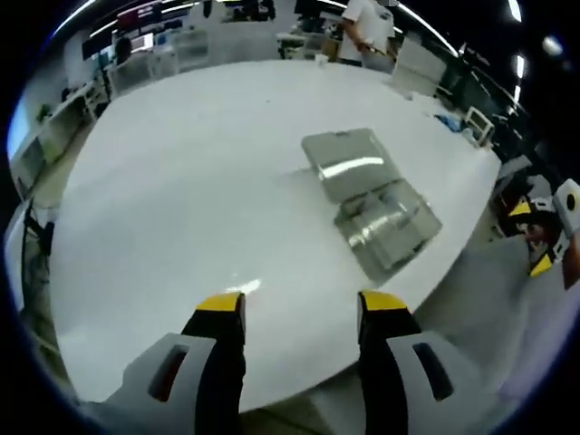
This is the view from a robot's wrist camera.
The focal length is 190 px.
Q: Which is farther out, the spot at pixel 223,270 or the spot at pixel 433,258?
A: the spot at pixel 433,258
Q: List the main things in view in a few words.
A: Table, open clear container, gripper fingers, person
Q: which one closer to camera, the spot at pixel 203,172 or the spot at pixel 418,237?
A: the spot at pixel 418,237
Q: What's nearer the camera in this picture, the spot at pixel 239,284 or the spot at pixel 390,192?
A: the spot at pixel 239,284
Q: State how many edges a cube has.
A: A cube has twelve edges.
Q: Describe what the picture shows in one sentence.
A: A gripper with yellow-tipped fingers is held over a large white table with an open, see-through container on it, while a person in a white shirt stands at the far side of the room.
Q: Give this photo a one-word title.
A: Workspace
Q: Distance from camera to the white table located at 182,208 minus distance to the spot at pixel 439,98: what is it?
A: -92.3 cm
